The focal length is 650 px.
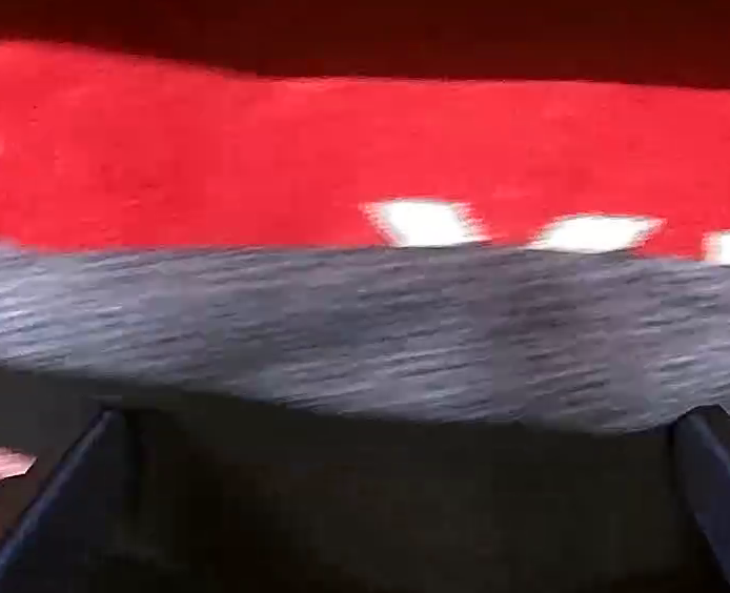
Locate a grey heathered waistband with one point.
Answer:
(391, 333)

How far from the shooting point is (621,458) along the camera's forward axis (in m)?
0.130

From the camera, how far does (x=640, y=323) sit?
0.132 m

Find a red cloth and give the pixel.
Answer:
(285, 157)

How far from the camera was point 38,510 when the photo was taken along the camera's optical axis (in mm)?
91

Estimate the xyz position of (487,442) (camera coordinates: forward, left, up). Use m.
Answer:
(0.135, -0.026, -0.031)

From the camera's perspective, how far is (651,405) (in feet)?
0.429

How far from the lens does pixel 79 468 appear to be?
0.342 ft

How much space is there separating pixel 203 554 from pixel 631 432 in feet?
0.313

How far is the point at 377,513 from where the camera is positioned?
13.1 centimetres

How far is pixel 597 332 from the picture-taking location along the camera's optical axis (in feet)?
0.437

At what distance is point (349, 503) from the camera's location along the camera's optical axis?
0.132 m

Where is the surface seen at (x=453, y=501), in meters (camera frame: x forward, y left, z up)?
(0.131, -0.018, -0.043)
